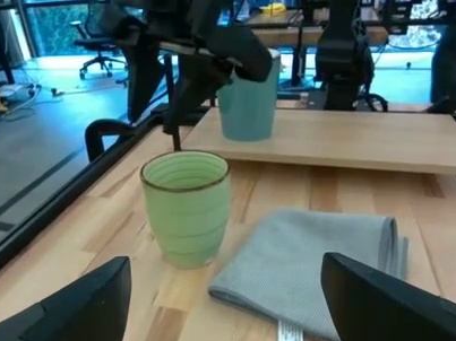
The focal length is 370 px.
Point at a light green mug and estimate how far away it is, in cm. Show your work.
Pixel: (185, 175)
Edge pixels: (182, 152), (196, 267)
Size in pixels = sqrt((196 - 182)^2 + (267 - 152)^2) = 116 px
Real size: about 12.3 cm
Distance = focal length * real size / size in pixels = 370 * 12.3 / 116 = 39.2 cm
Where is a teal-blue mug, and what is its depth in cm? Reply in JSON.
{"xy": [248, 97], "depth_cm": 50.8}
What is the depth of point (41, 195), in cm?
230.9
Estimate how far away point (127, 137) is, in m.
0.689
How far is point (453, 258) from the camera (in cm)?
37.6
